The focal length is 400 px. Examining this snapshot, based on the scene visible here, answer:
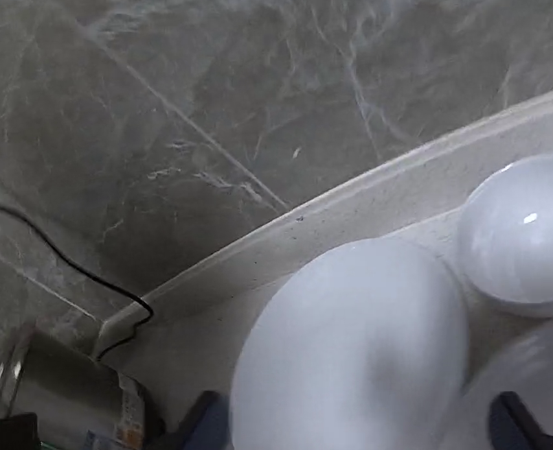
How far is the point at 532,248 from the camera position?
0.752 ft

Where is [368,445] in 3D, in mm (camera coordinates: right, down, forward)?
(59, 152, 239)

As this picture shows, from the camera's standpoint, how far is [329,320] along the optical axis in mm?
329

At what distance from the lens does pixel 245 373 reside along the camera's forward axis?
1.185ft

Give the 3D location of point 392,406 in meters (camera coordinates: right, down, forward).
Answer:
(0.077, 0.124, 0.242)

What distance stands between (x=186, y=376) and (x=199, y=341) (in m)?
0.046

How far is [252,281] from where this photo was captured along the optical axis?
44.0cm

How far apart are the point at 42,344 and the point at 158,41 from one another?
0.333m

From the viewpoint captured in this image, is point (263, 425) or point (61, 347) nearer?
point (263, 425)

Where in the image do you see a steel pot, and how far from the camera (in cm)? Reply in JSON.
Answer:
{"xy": [51, 419], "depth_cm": 33.2}

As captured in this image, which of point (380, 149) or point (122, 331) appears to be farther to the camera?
point (122, 331)

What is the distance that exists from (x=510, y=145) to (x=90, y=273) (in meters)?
0.531

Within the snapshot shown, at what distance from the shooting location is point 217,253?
43.5cm

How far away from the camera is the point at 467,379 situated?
0.213 meters

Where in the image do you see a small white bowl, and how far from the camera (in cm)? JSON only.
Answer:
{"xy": [540, 237], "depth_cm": 22.9}

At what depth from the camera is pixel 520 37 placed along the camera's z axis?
21.4cm

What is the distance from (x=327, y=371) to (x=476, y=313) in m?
0.130

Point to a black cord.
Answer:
(77, 268)

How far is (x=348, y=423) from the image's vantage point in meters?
0.260
